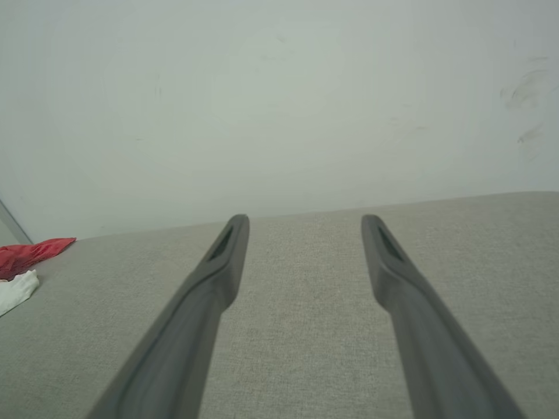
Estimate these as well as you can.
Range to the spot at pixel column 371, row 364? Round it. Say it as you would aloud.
twenty-three centimetres

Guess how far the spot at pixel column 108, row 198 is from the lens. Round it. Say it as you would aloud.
eighty-four centimetres

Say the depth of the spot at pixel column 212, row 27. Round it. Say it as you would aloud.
fifty-six centimetres

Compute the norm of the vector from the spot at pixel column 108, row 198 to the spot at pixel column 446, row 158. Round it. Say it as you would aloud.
eighty-nine centimetres

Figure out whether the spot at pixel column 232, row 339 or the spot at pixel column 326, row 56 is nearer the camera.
the spot at pixel column 232, row 339

